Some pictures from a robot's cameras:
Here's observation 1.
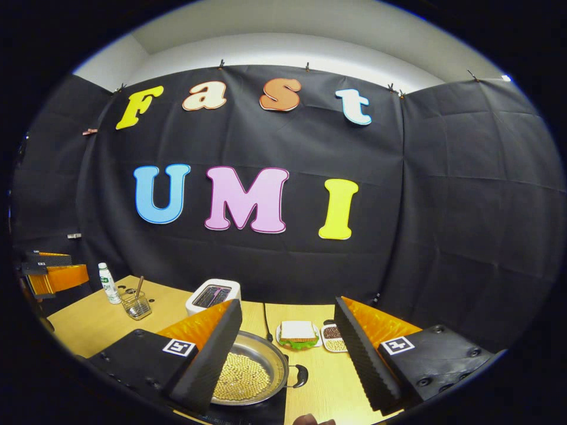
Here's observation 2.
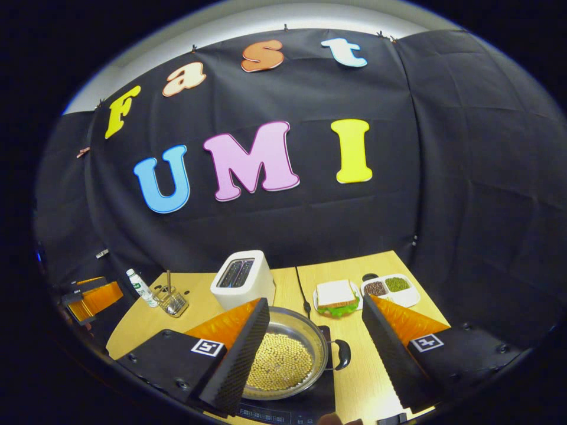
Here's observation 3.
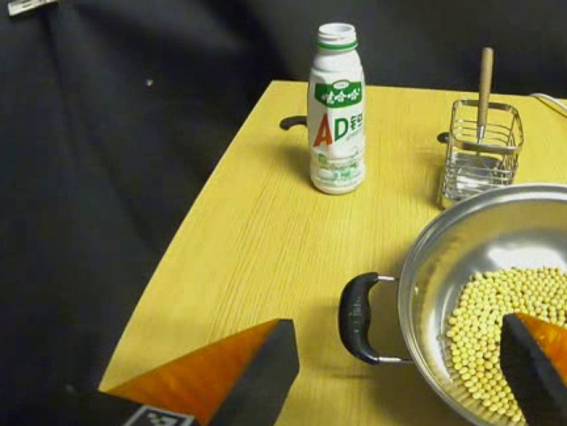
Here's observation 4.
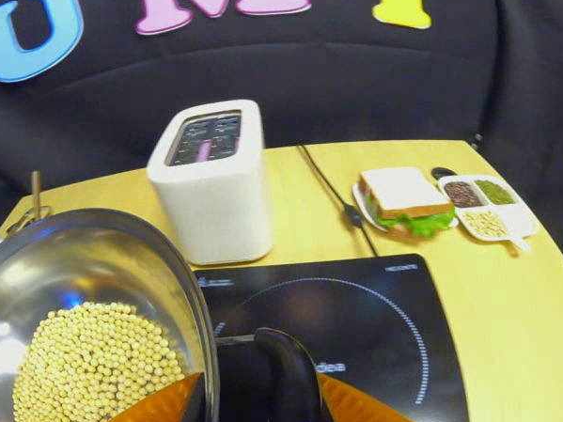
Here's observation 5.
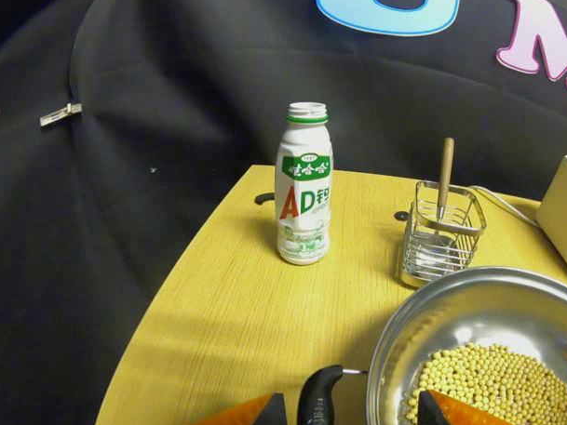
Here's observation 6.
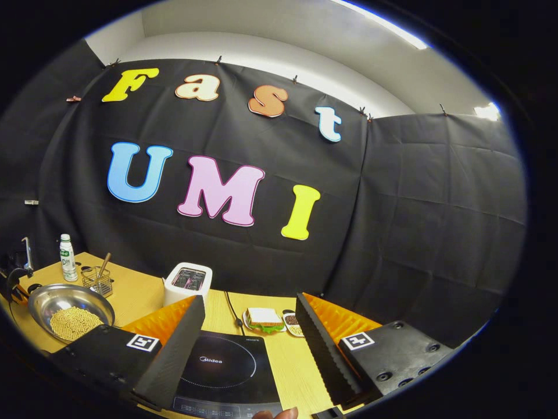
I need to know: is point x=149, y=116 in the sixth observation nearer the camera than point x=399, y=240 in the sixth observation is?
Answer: yes
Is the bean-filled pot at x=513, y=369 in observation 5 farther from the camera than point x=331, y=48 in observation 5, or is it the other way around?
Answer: point x=331, y=48 in observation 5
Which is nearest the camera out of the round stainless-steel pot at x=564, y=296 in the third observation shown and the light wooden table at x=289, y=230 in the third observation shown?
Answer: round stainless-steel pot
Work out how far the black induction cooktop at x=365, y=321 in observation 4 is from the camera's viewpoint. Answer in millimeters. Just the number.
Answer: 265
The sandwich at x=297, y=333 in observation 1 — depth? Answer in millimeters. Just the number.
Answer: 461
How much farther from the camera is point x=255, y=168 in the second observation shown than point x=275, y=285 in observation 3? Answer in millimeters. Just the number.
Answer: 400
